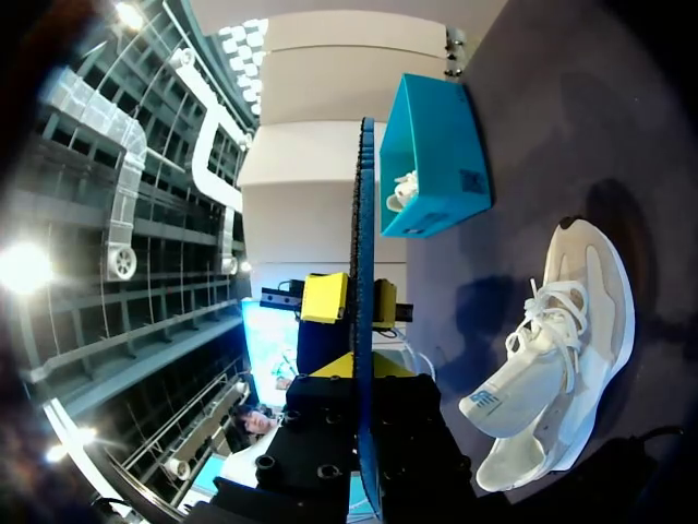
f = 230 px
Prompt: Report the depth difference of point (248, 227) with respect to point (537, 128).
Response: 1.5 meters

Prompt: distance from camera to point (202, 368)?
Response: 4.9 meters

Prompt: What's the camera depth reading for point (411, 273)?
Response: 0.8 meters

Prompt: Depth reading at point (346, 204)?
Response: 1.7 meters

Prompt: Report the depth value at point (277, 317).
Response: 1.6 meters

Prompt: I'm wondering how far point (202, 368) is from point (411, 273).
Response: 6.9 meters

